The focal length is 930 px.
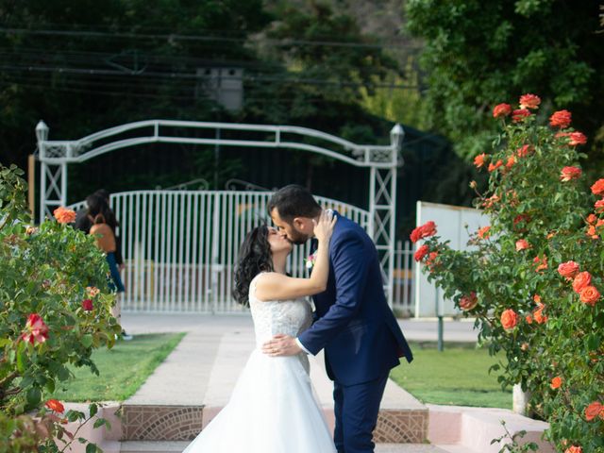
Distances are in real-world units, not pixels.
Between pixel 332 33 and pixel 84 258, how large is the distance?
23.3 m

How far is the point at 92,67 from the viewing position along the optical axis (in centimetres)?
2536

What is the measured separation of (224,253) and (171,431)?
923 cm

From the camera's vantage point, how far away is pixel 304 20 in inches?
1158

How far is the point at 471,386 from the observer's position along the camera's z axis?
824 cm

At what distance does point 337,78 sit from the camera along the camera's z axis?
26828 mm

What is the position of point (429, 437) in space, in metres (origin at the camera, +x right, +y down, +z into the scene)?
(0.90, 1.49, 6.55)

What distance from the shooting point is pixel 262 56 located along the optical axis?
2881 centimetres

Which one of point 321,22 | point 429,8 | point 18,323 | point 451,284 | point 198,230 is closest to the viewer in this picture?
point 18,323

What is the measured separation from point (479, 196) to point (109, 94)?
2061 centimetres

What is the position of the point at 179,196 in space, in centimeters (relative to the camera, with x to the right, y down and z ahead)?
(-312, -76, 2373)

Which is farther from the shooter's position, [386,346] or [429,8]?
[429,8]

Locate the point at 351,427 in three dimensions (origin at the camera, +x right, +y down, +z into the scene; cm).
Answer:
(24, 96, 443)

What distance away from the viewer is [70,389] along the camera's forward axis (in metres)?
7.37

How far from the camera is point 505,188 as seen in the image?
6449 millimetres

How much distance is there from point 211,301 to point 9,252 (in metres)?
11.5

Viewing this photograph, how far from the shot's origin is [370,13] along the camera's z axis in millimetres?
44188

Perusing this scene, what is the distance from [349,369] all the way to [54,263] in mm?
2201

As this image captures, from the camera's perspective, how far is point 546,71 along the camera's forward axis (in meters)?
13.7

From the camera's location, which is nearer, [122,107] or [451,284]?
[451,284]

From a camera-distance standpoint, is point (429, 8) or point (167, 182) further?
point (167, 182)

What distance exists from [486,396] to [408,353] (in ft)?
10.6

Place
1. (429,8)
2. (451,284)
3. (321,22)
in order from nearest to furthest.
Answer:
(451,284)
(429,8)
(321,22)
